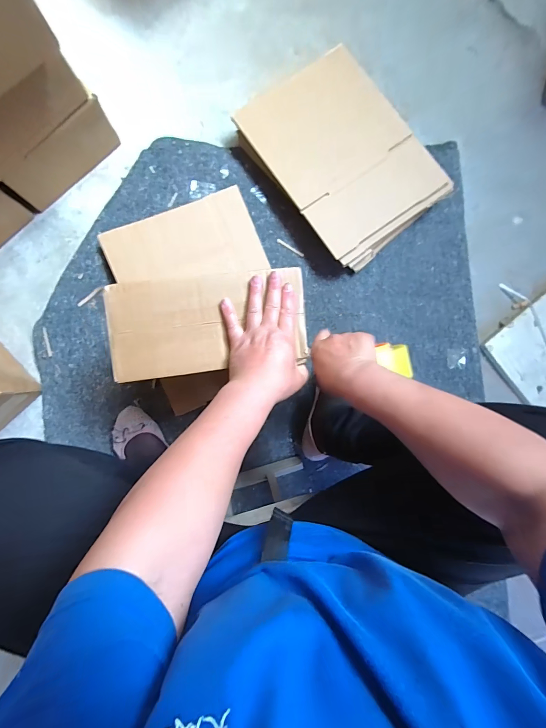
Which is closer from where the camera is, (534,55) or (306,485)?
(306,485)

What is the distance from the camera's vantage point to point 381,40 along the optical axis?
2.547ft

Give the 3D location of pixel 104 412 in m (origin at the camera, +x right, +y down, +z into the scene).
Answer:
(-0.347, 0.101, 0.668)

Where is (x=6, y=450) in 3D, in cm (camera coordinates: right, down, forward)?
(-25.9, 8.4, 31.5)

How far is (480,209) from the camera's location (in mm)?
797

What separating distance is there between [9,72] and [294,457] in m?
0.79

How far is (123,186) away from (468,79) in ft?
2.77

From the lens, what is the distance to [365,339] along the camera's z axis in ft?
1.41

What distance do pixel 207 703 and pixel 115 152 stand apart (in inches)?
34.85

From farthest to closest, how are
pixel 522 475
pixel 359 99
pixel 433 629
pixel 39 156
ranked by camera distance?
pixel 359 99, pixel 39 156, pixel 522 475, pixel 433 629

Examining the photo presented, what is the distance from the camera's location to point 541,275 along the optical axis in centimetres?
76.6

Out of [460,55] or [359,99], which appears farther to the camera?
[460,55]

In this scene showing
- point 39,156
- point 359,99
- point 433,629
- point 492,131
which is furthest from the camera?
point 492,131

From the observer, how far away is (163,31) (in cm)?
73.0

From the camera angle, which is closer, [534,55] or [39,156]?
[39,156]

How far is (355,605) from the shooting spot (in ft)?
0.73

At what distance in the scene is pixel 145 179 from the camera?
2.175 feet

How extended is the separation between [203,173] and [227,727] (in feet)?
2.64

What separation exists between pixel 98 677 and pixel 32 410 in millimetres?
633

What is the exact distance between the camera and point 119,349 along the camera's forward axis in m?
0.41

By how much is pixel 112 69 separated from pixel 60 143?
0.24 m

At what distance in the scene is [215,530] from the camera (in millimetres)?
295

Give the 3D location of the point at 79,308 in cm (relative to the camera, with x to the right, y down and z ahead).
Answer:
(-38.9, -11.2, 65.0)
